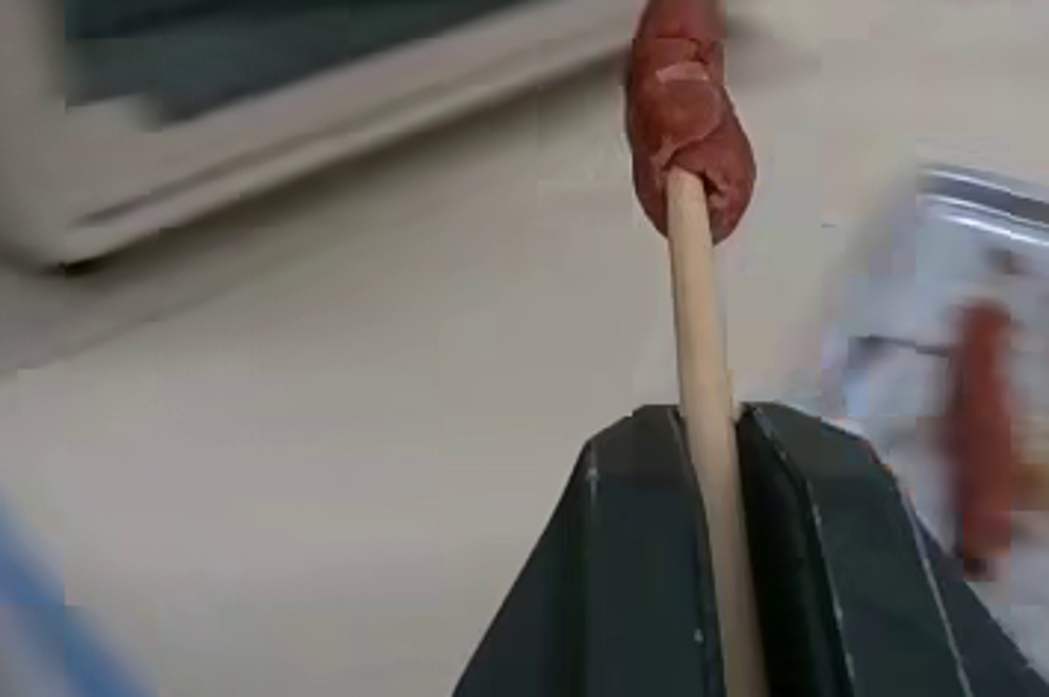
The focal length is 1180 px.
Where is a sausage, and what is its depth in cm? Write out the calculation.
Pixel: (681, 116)
Edge pixels: (627, 123), (731, 101)
Span in pixels = sqrt((731 - 627)^2 + (123 - 101)^2) = 106 px
Real span ≈ 1.4 cm
Depth = focal length * real span / span in pixels = 1180 * 1.4 / 106 = 15.6 cm
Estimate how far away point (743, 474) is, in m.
0.090
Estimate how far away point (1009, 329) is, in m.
0.349
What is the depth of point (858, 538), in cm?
7.4
